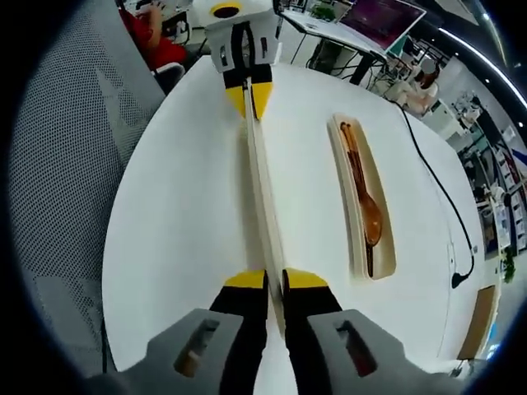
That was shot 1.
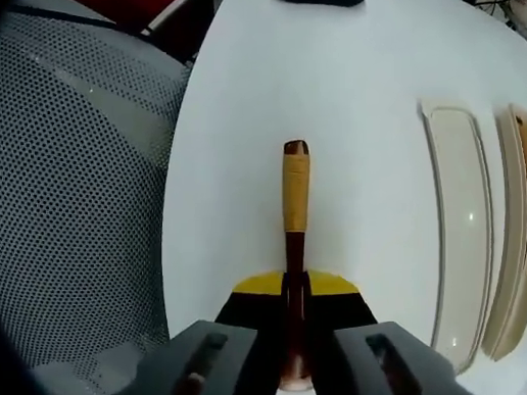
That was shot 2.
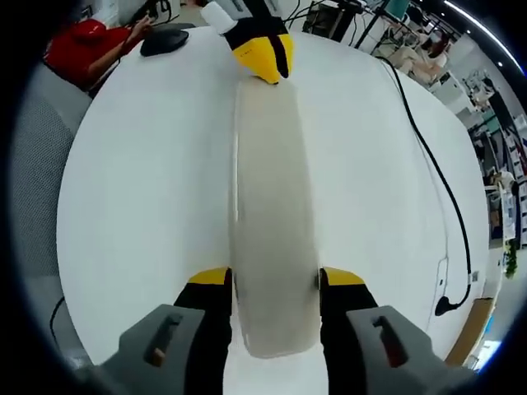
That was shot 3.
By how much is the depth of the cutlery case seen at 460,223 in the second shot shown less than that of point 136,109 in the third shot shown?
41 millimetres

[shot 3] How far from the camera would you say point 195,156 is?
~139 millimetres

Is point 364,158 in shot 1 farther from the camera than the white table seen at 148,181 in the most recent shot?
Yes

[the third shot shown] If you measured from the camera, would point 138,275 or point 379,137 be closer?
Point 138,275

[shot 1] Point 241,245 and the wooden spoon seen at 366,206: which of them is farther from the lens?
The wooden spoon seen at 366,206

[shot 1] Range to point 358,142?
~235 millimetres

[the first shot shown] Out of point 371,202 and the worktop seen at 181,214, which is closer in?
The worktop seen at 181,214

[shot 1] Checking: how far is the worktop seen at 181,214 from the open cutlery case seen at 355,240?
~181 millimetres

